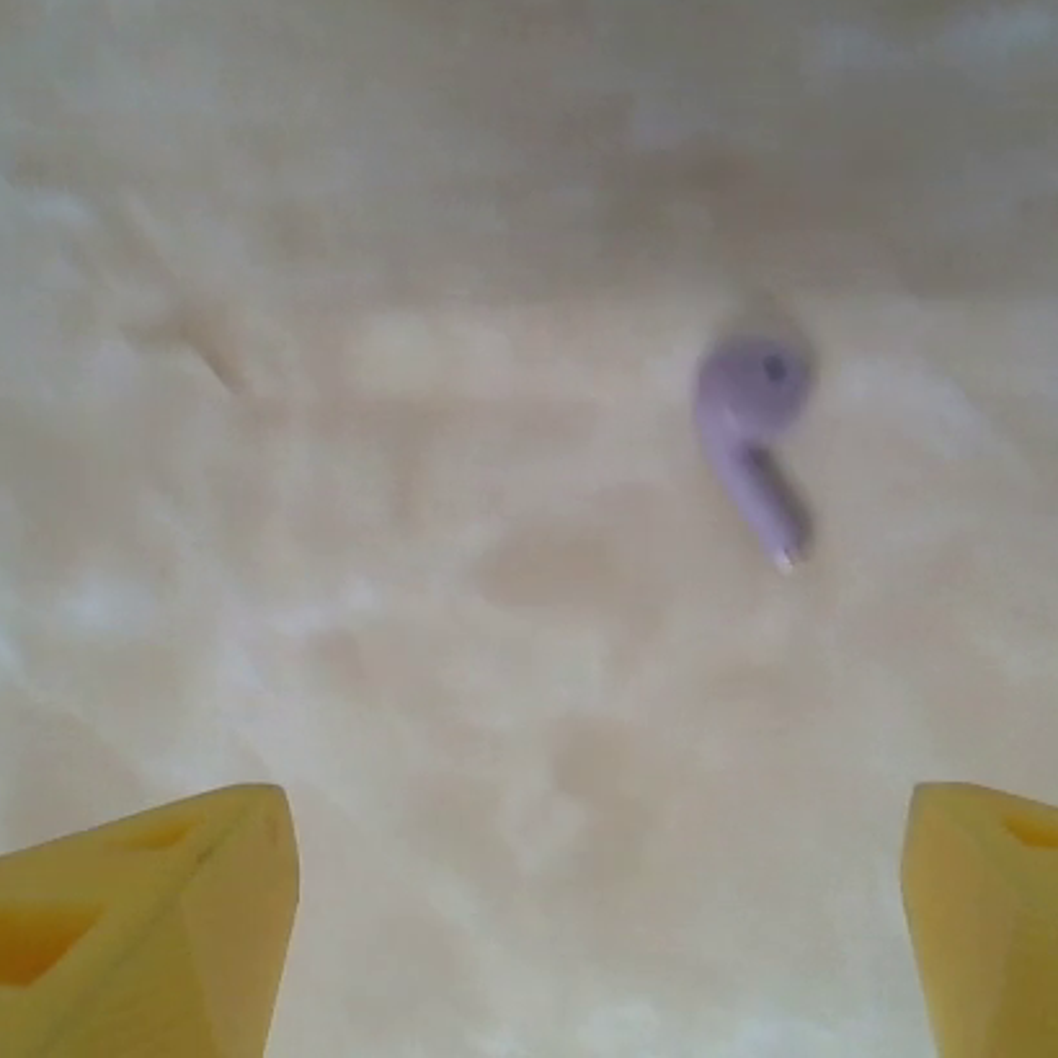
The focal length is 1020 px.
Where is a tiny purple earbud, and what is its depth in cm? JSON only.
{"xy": [752, 380], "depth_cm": 15.4}
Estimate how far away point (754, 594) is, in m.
0.153
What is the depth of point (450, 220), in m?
0.172
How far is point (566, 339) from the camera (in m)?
0.165
